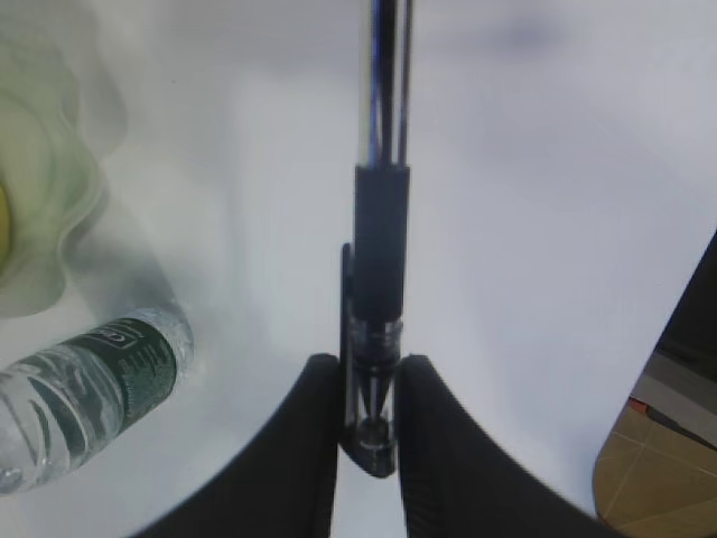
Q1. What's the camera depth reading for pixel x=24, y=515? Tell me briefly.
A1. Pixel x=24, y=515 appears at a camera distance of 0.412 metres.

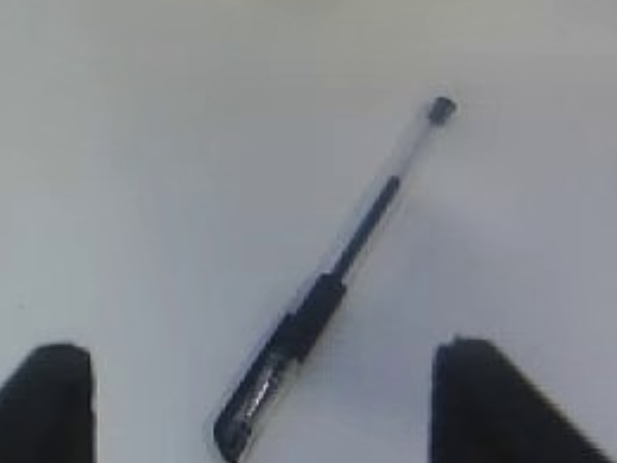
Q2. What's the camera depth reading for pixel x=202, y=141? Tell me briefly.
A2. Pixel x=202, y=141 appears at a camera distance of 0.411 metres.

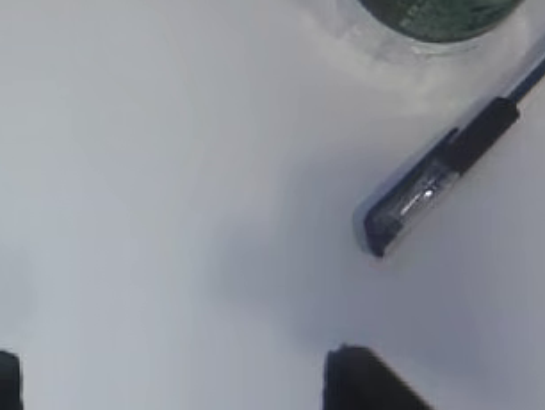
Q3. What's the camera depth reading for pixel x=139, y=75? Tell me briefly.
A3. Pixel x=139, y=75 appears at a camera distance of 0.299 metres.

